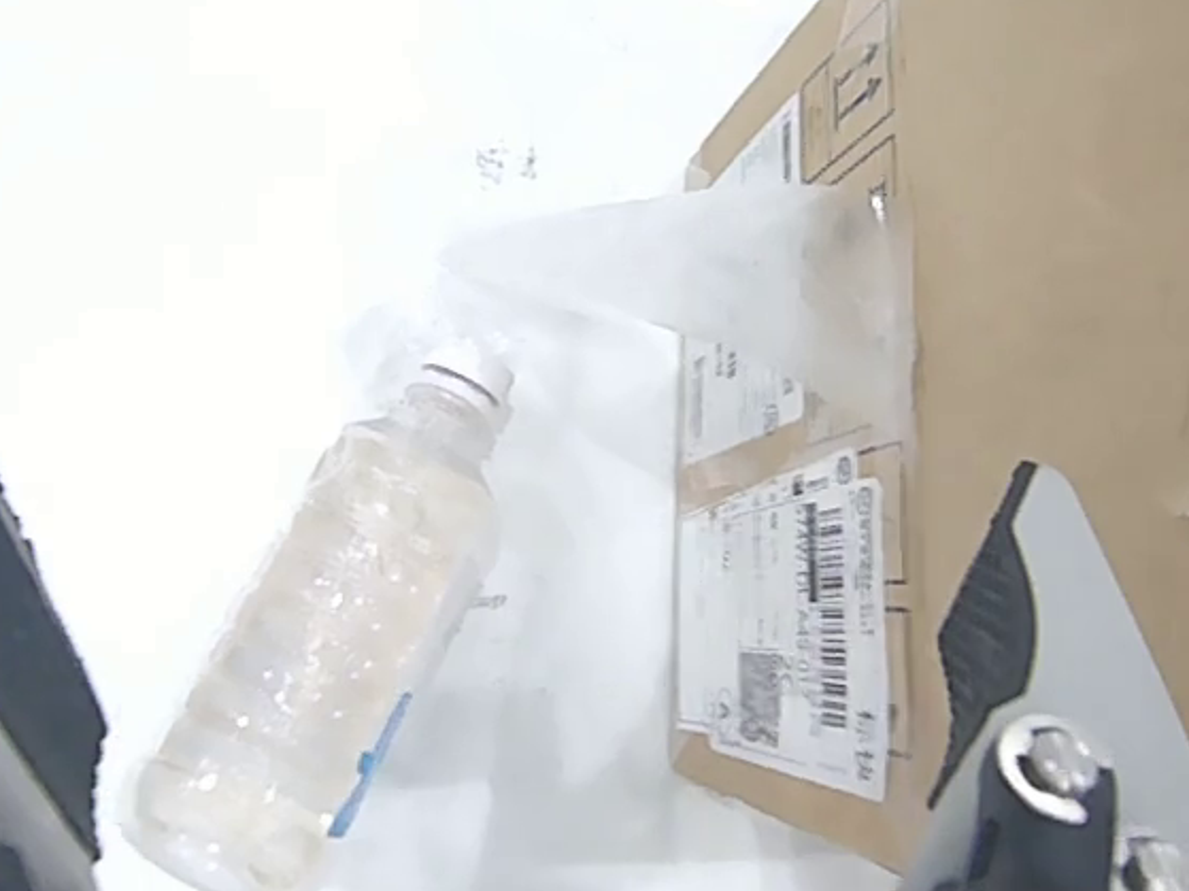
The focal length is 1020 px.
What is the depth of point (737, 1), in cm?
42.2
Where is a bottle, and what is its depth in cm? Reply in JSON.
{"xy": [364, 590], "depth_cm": 32.0}
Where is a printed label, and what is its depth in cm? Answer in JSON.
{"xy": [779, 645], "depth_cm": 28.2}
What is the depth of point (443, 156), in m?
0.388
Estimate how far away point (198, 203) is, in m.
0.367
